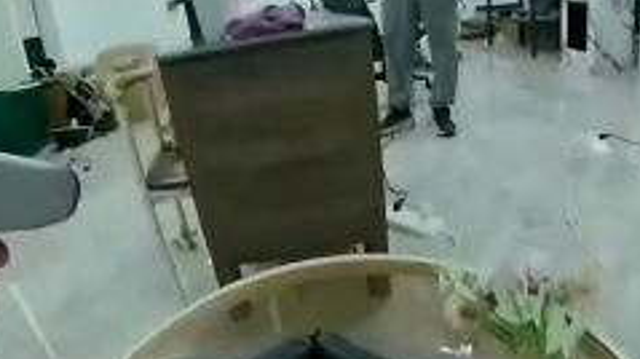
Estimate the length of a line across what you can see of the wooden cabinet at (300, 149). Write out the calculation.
True span ≈ 45.3 cm
Edge pixels: (187, 171), (379, 134)
Span in pixels = √((379 - 187)² + (171 - 134)²) = 196 px
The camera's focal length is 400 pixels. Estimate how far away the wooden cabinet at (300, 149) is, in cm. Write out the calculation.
Distance from the camera = focal length × true span / span in pixels = 400 × 45.3 / 196 = 92.4 cm
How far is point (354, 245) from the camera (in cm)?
101.9
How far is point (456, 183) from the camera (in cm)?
164.3
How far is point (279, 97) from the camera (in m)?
0.89
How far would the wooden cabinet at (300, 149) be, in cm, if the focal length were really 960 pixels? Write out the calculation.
Distance from the camera = focal length × true span / span in pixels = 960 × 45.3 / 196 = 221.9 cm
